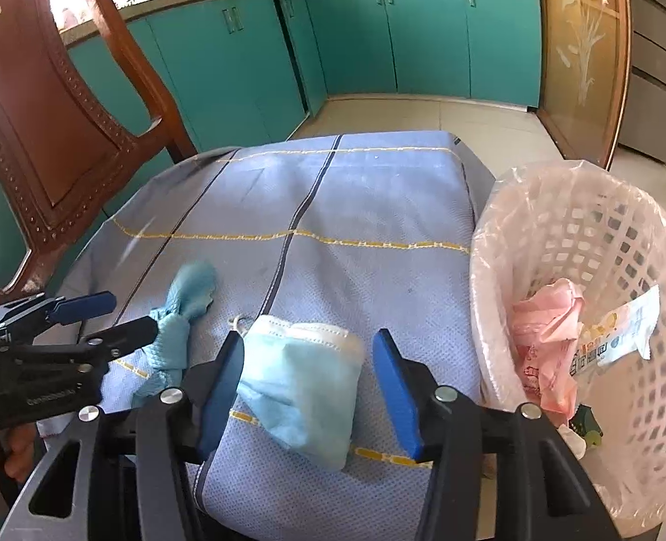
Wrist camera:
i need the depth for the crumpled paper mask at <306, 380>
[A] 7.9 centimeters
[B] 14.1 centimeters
[B]
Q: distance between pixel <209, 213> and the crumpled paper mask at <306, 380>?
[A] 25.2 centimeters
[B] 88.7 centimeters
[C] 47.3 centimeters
[A]
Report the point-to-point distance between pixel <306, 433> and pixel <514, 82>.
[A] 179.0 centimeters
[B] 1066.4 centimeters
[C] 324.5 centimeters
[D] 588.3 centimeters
[A]
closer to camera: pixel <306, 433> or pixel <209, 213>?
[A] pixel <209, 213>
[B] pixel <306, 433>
[B]
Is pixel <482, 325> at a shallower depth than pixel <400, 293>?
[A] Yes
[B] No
[A]
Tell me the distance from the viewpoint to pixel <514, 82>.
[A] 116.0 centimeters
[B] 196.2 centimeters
[A]
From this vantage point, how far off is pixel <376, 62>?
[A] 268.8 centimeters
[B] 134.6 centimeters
[B]
